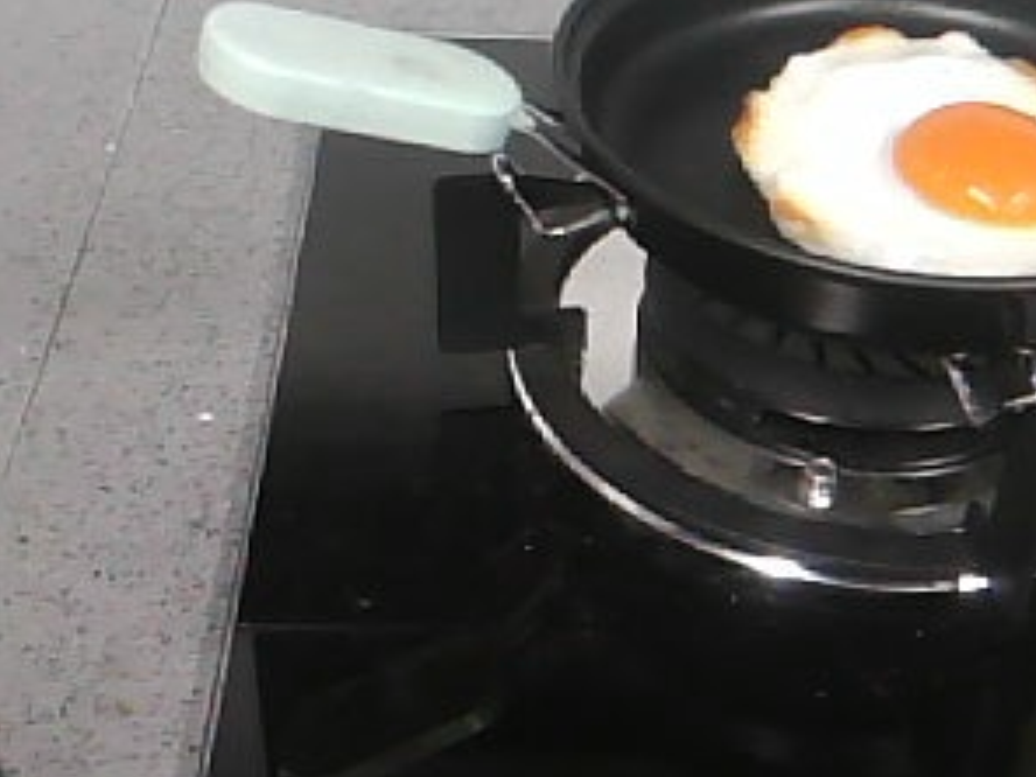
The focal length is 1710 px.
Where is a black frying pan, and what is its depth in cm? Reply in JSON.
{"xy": [698, 15], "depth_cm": 43.7}
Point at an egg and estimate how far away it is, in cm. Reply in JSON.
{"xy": [946, 155], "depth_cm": 37.9}
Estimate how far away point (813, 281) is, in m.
0.331
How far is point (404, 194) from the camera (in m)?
0.501
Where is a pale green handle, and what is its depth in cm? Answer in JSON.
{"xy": [285, 64], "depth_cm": 32.5}
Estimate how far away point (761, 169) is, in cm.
38.1
